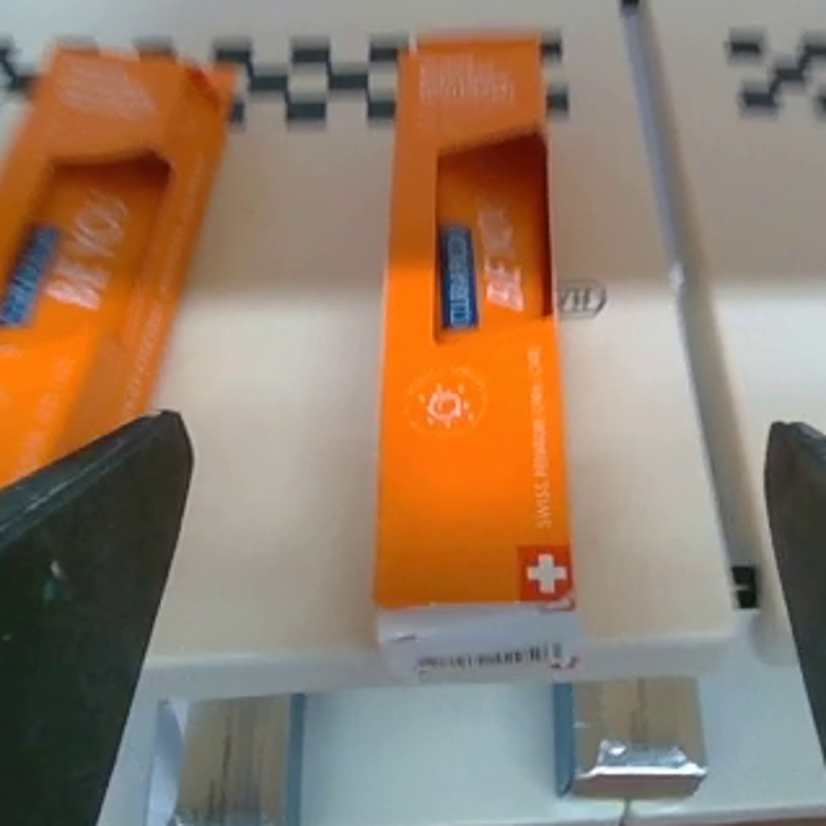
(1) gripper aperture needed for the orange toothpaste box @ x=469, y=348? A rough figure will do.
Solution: About 4 cm, judging by the image.
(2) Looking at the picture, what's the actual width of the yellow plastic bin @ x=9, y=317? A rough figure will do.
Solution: I can't spot any yellow plastic bin.
